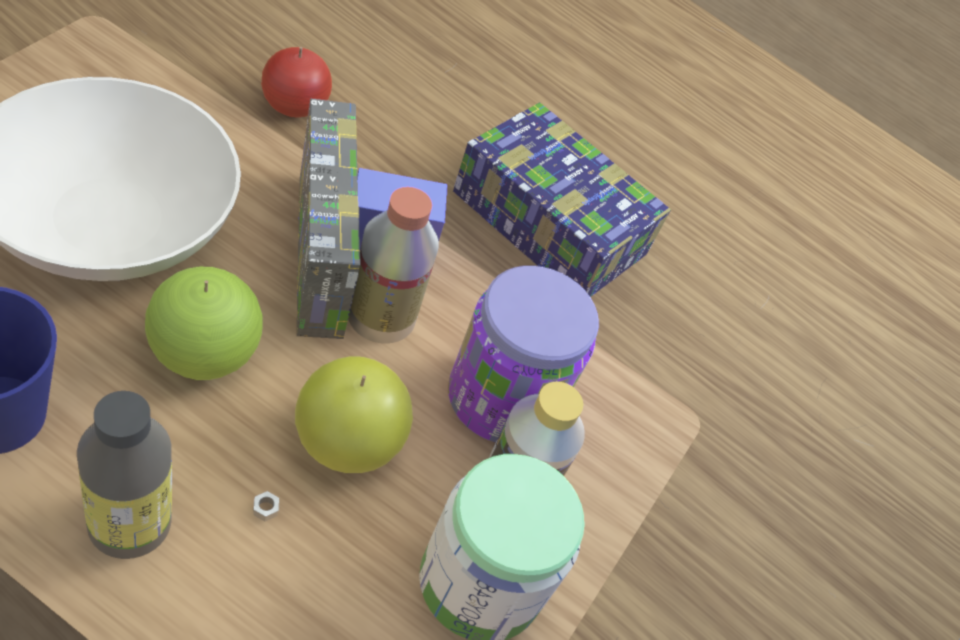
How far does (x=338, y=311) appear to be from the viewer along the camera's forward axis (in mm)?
776

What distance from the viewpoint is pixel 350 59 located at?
1008mm

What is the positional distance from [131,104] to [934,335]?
739 mm

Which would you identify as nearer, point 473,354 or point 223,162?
point 473,354

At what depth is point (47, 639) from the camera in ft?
4.42

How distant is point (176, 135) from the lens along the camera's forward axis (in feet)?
2.79

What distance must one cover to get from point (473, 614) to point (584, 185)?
391 millimetres

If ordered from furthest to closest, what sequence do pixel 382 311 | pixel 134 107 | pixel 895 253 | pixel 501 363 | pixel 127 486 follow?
pixel 895 253 > pixel 134 107 > pixel 382 311 > pixel 501 363 > pixel 127 486

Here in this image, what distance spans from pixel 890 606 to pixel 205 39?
0.77 m

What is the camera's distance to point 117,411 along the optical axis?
57.6 cm

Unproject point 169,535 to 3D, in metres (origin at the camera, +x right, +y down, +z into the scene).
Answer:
(-0.203, 0.141, 0.680)

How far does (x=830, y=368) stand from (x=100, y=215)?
62.3cm

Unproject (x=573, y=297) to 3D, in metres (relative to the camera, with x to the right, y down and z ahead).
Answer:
(0.066, -0.016, 0.732)

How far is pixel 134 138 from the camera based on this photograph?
2.802 ft

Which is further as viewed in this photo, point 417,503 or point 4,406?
point 417,503

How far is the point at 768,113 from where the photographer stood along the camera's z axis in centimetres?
111.2

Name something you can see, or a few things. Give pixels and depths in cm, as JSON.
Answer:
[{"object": "jar", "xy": [520, 345], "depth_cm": 69.6}]

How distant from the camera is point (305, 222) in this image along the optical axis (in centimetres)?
78.3
